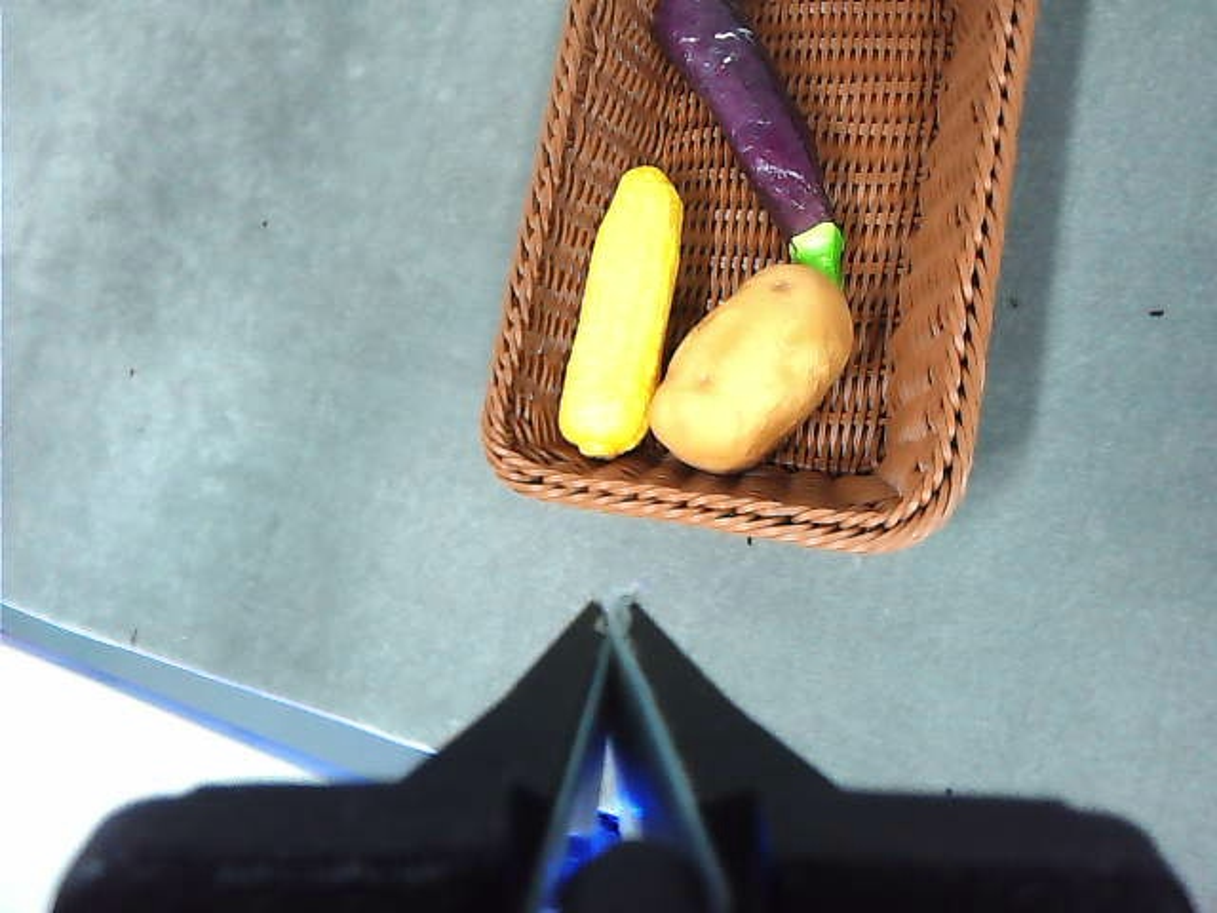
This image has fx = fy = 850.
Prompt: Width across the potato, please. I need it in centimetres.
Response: The potato: about 5.5 cm.

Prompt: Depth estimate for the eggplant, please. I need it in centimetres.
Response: Roughly 37.3 cm.

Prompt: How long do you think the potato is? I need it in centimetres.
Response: Estimated 9.0 cm.

